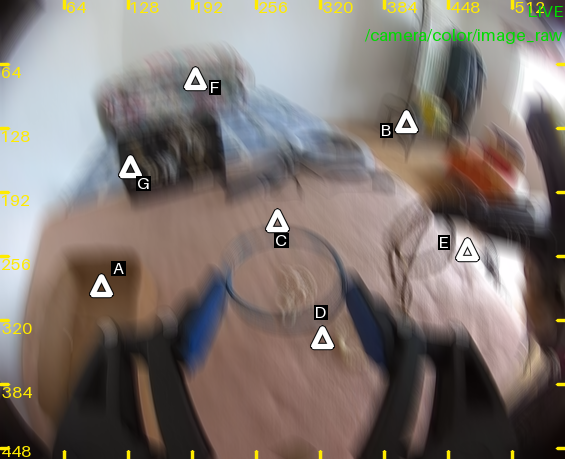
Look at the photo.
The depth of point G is 36.0cm.
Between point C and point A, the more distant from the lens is point C.
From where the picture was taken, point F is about 78.8cm away.
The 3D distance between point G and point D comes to 46.3cm.
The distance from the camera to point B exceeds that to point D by 131.3cm.
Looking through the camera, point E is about 37.4cm away.
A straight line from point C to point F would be 86.9cm long.
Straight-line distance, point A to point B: 214.4cm.
